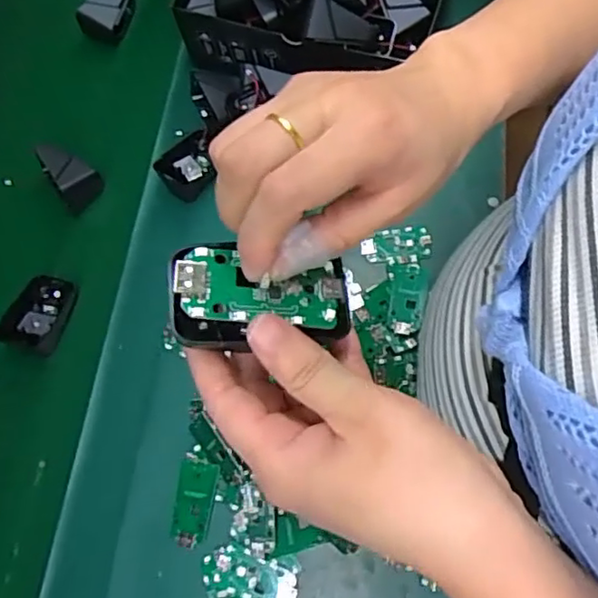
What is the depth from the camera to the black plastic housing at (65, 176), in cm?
58.4
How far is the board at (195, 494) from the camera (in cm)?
48.3
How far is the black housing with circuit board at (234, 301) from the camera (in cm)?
24.1
